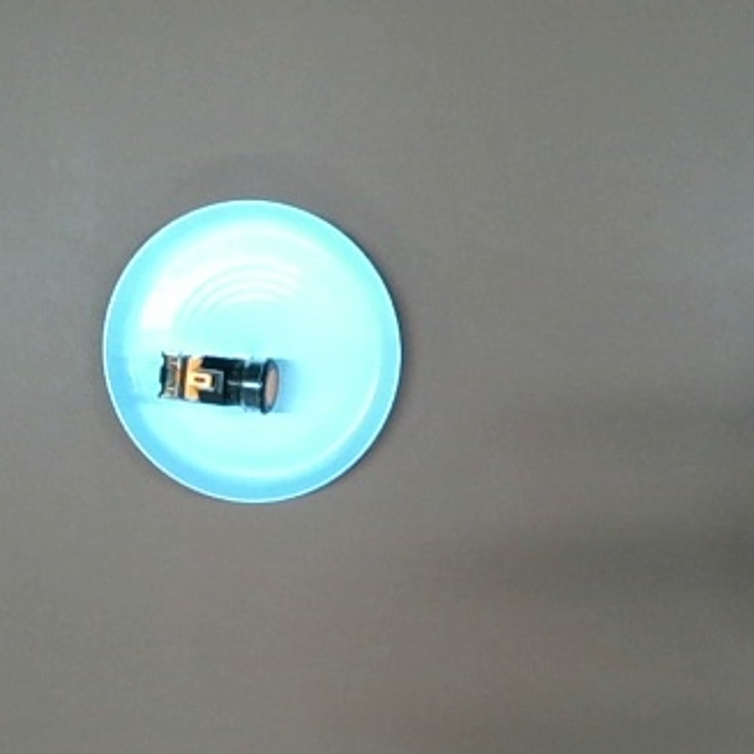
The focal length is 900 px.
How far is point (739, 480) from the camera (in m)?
0.577
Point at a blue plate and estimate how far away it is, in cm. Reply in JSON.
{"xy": [259, 280], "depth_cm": 56.0}
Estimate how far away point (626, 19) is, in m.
0.530
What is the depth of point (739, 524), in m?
0.582
